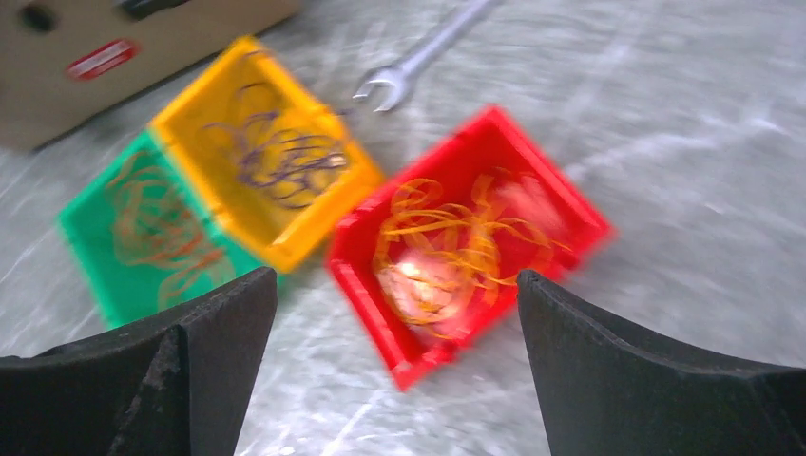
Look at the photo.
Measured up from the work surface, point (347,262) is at 4.3 centimeters.
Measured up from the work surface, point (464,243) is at 1.8 centimeters.
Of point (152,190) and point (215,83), point (215,83) is higher.
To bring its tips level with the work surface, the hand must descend 19.8 centimeters.
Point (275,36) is 0.0 centimeters above the work surface.
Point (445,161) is 7.0 centimeters above the work surface.
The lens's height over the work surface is 34.0 centimeters.
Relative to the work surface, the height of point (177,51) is 3.4 centimeters.
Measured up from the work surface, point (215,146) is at 2.9 centimeters.
